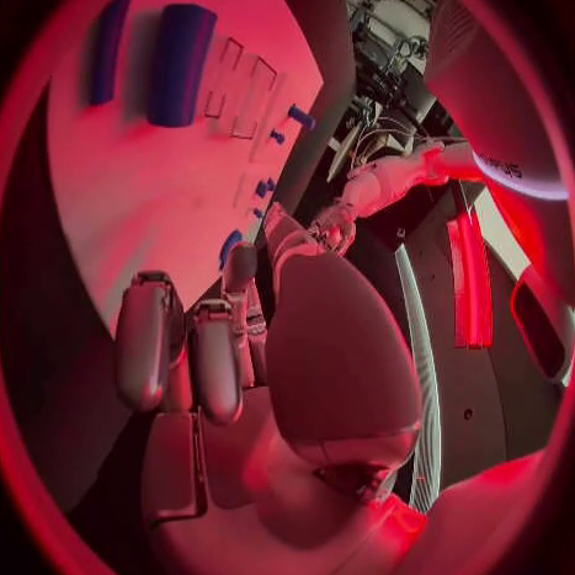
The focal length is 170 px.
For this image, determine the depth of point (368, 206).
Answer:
Roughly 0.408 m.
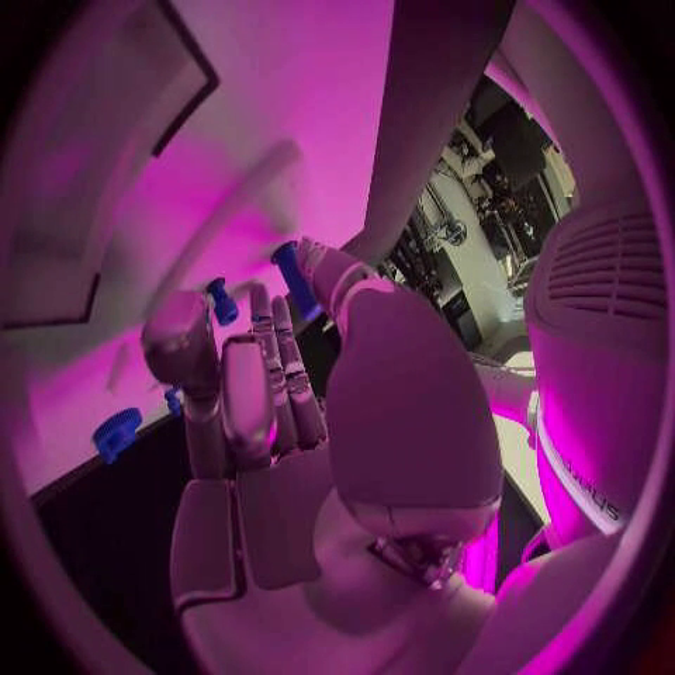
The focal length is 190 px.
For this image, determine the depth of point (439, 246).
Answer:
Roughly 1.270 m.
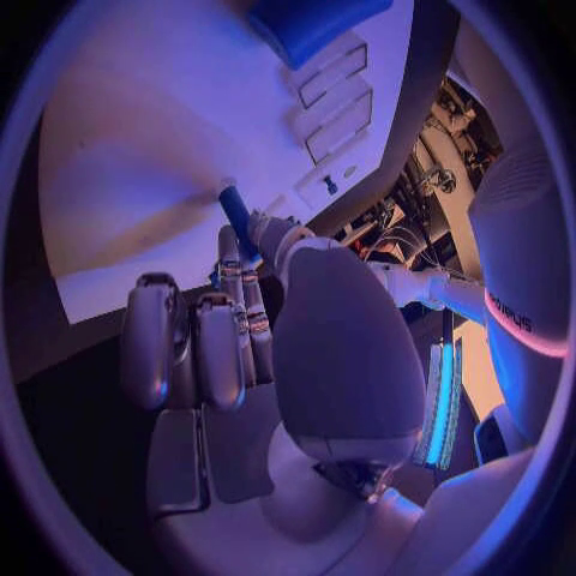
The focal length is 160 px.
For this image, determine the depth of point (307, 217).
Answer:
Roughly 0.315 m.
